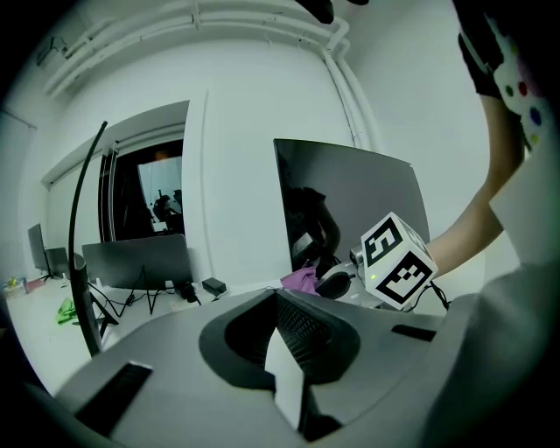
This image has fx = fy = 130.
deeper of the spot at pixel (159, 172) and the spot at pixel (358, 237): The spot at pixel (159, 172).
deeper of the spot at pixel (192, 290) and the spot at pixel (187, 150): The spot at pixel (187, 150).
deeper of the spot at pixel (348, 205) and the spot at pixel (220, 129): The spot at pixel (220, 129).
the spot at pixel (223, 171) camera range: 607 mm.
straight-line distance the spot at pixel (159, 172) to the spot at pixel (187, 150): 519 mm.
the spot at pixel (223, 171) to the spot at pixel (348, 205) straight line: 583 mm.
